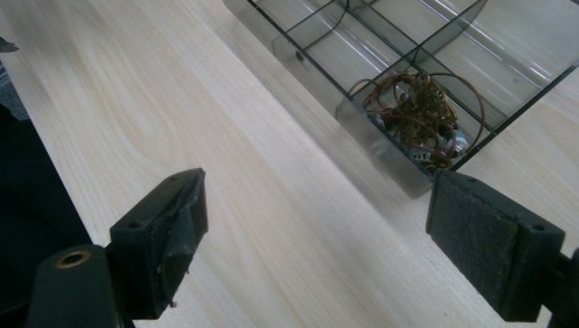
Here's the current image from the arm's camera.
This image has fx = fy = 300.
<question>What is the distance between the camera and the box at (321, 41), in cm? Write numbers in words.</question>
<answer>twenty centimetres</answer>
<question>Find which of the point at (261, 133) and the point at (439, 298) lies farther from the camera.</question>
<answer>the point at (261, 133)</answer>
